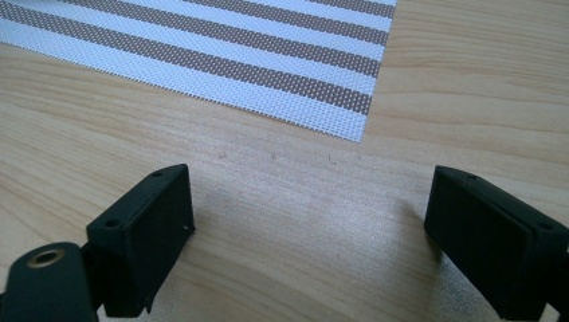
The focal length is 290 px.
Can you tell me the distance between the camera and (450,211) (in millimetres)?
77

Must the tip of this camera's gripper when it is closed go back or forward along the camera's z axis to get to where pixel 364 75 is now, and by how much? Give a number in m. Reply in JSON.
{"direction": "forward", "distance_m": 0.022}

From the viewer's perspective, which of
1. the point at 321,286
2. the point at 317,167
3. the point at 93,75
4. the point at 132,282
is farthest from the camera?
the point at 93,75

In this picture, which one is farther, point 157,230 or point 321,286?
point 321,286

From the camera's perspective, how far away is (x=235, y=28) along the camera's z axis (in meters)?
0.150

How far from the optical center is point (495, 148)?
0.385 feet

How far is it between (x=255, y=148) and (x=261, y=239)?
0.036m

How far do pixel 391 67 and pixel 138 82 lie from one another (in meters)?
0.118

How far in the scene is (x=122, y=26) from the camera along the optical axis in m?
0.152

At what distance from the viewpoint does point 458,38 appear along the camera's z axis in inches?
5.85

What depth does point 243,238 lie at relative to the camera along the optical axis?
100mm

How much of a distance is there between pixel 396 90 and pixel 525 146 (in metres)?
0.056

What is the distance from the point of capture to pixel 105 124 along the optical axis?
0.401 ft

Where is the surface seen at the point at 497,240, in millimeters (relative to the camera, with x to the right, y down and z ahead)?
(46, 17, 63)

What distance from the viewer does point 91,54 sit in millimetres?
142

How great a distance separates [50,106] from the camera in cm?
12.7

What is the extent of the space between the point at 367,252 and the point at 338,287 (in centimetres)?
1.5

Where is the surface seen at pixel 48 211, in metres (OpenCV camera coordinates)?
(-0.085, 0.018, 0.104)

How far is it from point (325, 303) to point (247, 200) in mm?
43

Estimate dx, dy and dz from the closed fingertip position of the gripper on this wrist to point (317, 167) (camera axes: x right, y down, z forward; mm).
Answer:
(4, -4, 0)

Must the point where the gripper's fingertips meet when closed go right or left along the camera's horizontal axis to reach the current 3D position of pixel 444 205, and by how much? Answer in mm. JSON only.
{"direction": "right", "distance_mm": 35}

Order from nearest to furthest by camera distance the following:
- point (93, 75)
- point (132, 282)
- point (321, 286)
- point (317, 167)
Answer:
1. point (132, 282)
2. point (321, 286)
3. point (317, 167)
4. point (93, 75)

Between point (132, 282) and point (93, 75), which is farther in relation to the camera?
point (93, 75)

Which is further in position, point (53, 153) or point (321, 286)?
point (53, 153)

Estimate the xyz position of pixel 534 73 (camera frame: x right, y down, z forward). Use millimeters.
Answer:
(119, -42, 137)

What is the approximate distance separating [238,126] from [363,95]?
5.6cm

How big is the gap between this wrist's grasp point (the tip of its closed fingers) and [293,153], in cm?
1.1
